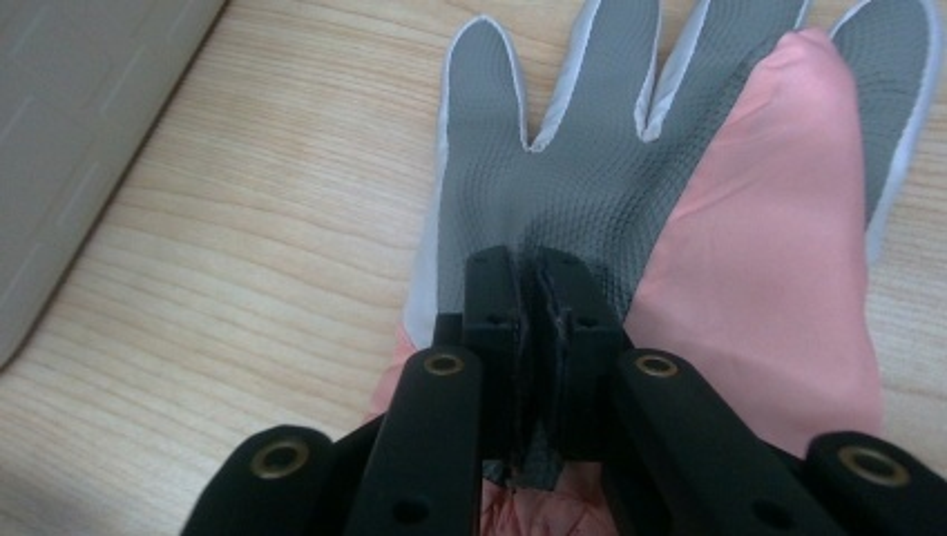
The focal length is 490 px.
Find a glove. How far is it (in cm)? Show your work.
Position in the image: (711, 182)
Edges: (436, 185), (883, 229)
Size in pixels = sqrt((883 - 436)^2 + (229 - 185)^2) = 449 px
Physical size: about 9.1 cm
Distance = focal length * physical size / size in pixels = 490 * 9.1 / 449 = 9.9 cm
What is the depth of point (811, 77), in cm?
9.5
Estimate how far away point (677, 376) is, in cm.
6.7
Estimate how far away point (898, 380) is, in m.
0.11
